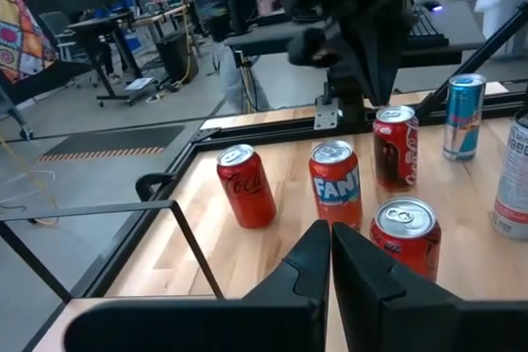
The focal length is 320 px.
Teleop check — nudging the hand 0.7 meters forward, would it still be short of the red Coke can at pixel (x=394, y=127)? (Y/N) N
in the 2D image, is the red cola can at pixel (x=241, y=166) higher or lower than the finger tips higher
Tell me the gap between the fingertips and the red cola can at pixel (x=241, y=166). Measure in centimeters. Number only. 33.7
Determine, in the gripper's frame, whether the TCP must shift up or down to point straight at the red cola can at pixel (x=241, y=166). down
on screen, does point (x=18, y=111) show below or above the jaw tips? above
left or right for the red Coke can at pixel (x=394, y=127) right
